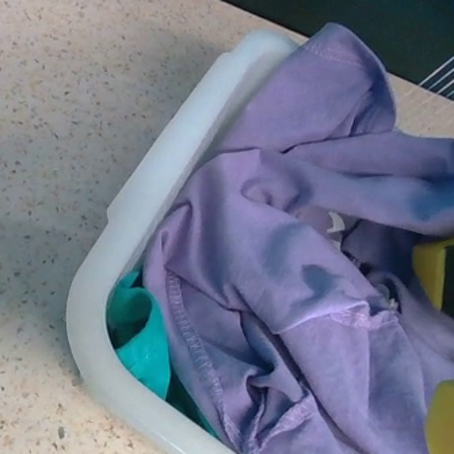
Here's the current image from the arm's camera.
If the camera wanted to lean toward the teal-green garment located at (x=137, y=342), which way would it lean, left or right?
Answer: left
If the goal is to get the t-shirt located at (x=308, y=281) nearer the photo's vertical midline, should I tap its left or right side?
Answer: right
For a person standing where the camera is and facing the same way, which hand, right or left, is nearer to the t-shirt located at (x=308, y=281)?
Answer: right
